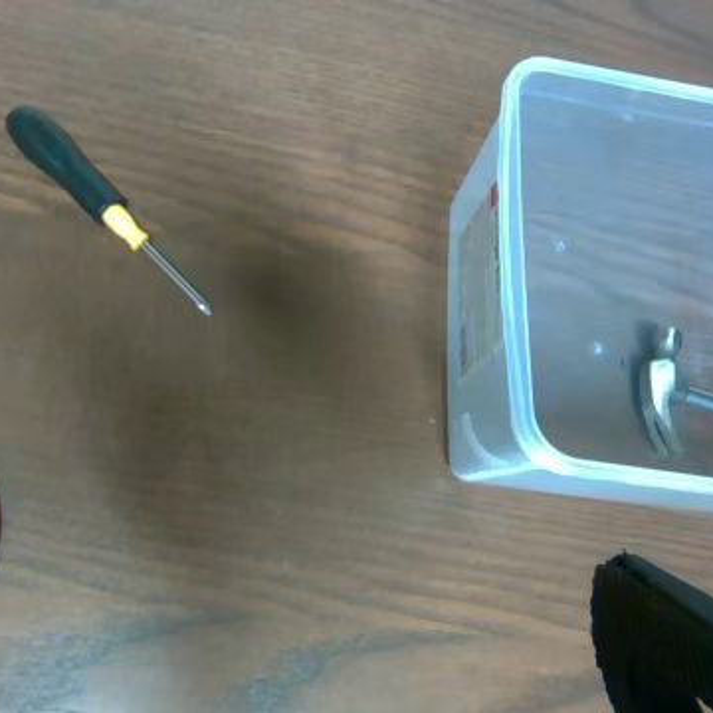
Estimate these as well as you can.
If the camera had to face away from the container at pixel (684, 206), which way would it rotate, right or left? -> left
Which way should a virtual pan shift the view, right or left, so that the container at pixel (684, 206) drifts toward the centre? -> right
